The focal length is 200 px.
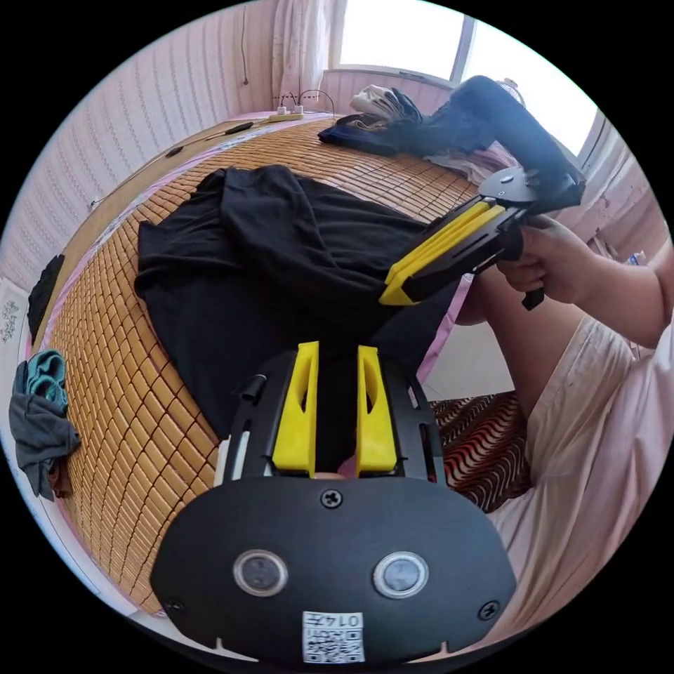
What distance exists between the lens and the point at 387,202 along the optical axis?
345 millimetres

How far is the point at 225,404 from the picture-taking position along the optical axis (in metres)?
0.20

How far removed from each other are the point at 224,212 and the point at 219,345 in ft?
0.82

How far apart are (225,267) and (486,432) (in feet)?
1.76

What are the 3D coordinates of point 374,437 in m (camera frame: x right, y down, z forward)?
(0.013, 0.035, 0.069)

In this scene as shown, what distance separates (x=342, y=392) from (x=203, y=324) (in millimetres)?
204

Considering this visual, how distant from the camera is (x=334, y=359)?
0.751 ft

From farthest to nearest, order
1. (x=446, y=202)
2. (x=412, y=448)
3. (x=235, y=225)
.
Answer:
(x=446, y=202), (x=235, y=225), (x=412, y=448)

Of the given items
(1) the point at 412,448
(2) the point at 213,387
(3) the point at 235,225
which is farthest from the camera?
(3) the point at 235,225

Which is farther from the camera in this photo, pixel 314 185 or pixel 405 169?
pixel 405 169

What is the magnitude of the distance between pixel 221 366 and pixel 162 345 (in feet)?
0.38

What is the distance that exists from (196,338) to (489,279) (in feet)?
1.71

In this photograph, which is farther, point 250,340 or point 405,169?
point 405,169

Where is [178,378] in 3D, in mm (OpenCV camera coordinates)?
(-218, 48, 211)

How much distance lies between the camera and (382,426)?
0.241ft

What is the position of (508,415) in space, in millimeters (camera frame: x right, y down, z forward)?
(324, 141, 285)

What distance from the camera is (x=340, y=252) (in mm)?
274

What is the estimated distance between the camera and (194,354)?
0.22 meters

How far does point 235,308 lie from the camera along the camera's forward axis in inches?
9.42

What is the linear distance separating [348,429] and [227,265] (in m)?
0.27

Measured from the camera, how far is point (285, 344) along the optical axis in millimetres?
231

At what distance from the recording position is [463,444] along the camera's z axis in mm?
319

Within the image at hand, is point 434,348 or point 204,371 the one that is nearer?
point 204,371
